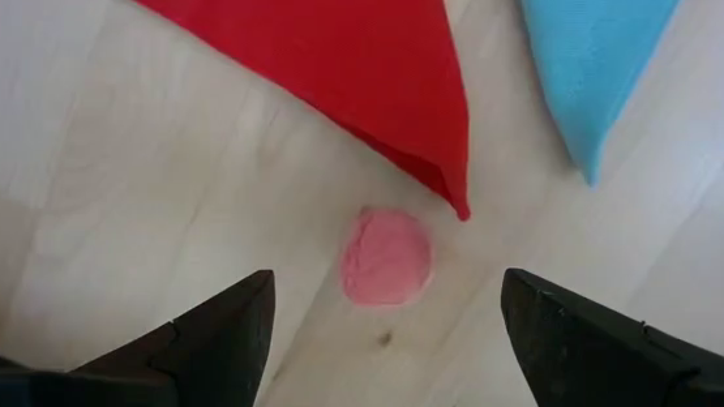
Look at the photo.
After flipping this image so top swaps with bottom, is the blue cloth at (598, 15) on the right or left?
Right

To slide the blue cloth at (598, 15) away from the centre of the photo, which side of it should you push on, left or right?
Left

